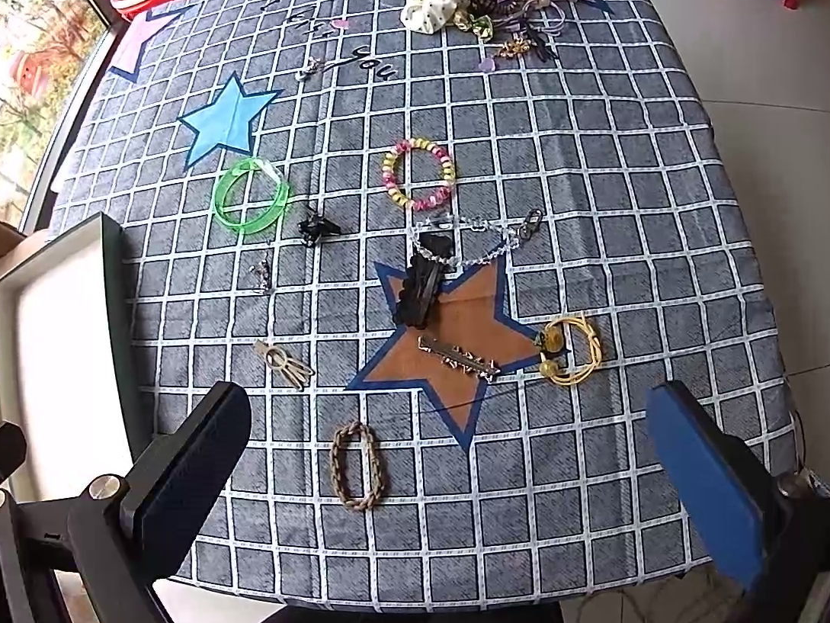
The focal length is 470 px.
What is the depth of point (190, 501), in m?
0.078
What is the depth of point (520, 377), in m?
0.336
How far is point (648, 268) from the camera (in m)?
0.360
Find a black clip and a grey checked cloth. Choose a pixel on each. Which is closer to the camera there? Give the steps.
Black clip: at (422, 280), depth ≈ 36.9 cm
Grey checked cloth: at (562, 501), depth ≈ 29.8 cm
Comparison: 29.8 < 36.9
Answer: grey checked cloth
